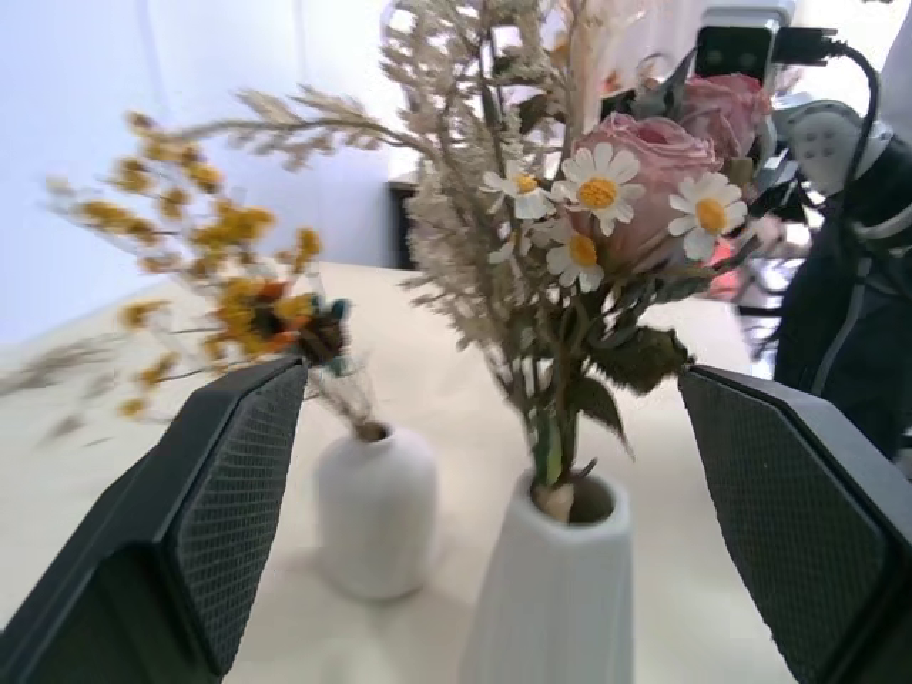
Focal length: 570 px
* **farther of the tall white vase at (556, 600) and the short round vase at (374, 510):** short round vase
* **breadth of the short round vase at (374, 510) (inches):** 2.5
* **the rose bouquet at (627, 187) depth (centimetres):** 15.8
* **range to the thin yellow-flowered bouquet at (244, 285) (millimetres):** 240
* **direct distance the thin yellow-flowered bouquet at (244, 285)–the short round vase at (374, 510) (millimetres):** 135
